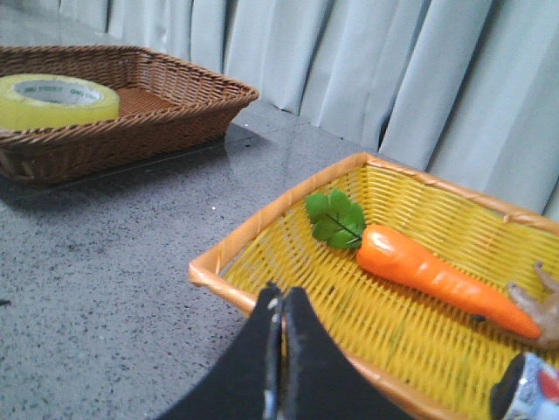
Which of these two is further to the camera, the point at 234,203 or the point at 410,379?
the point at 234,203

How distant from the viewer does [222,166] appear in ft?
1.65

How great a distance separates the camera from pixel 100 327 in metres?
0.26

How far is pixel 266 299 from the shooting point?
103 millimetres

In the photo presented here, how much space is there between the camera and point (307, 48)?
0.70 meters

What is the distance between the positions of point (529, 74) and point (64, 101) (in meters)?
0.55

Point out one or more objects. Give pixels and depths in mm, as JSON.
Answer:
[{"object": "carrot", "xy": [437, 272], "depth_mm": 326}, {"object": "yellow basket", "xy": [261, 227], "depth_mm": 286}]

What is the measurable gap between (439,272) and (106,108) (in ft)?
1.08

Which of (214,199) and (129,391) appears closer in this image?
(129,391)

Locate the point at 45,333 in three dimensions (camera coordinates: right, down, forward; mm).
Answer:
(-137, 76, 249)

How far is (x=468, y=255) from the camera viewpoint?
1.313 feet

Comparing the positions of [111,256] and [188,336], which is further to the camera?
[111,256]

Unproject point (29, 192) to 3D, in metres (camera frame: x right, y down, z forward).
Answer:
(-0.217, -0.007, 0.369)

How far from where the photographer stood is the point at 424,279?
0.33m

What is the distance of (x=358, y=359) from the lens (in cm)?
20.3

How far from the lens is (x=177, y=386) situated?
237mm

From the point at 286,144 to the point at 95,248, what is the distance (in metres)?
0.34
